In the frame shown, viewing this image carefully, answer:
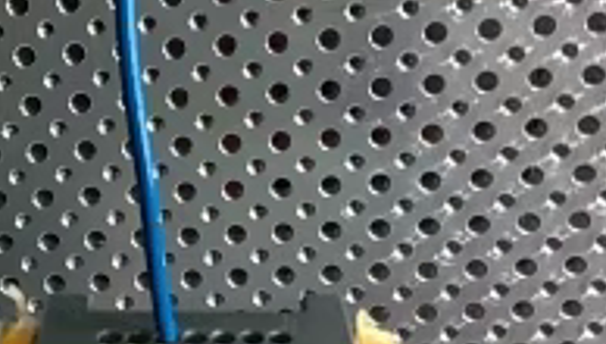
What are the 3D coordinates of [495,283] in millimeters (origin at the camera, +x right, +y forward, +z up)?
(81, 412, -47)

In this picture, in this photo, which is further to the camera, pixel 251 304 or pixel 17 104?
pixel 251 304

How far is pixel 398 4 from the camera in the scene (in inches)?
14.59

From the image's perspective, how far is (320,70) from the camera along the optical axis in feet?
1.236

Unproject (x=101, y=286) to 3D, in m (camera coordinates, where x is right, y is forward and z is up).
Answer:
(-0.088, 0.404, -0.050)

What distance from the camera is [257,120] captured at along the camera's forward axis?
15.12 inches

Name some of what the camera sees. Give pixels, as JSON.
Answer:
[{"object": "blue cable", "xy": [139, 89]}]

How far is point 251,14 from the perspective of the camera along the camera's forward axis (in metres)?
0.371

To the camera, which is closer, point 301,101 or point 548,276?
point 301,101

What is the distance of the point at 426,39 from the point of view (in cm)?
37.6

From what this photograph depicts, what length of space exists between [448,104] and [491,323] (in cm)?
10.1

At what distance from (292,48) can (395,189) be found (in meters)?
0.073

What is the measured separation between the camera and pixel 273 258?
0.401 m

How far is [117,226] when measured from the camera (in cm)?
39.2

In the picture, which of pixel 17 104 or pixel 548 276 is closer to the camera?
pixel 17 104

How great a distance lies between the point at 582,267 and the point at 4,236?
0.246 meters

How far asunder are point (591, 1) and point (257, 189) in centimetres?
14.5

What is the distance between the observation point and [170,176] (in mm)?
387
